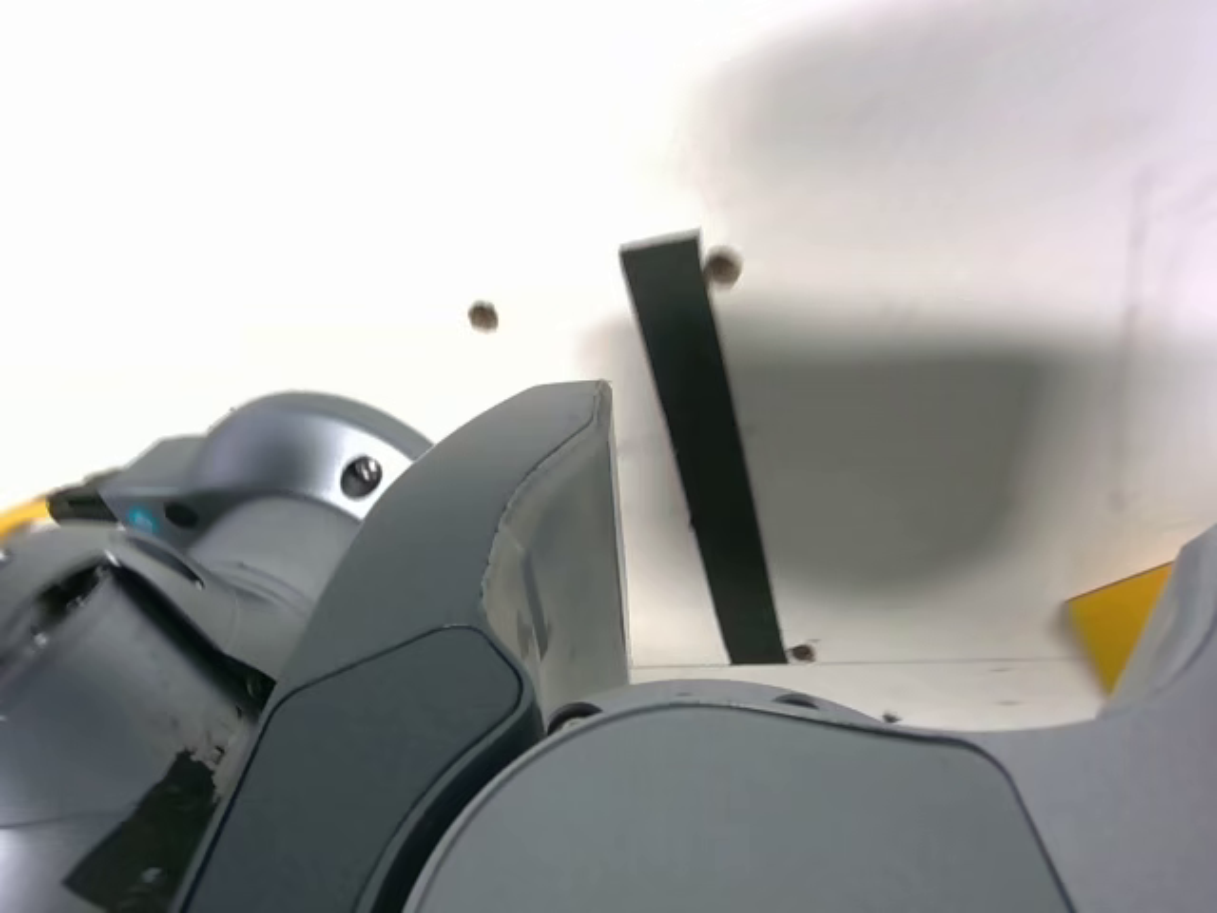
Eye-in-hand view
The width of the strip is 0.7 inches.
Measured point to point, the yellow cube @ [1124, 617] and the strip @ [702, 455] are 5.1 inches apart.
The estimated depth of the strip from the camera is 8.3 inches.
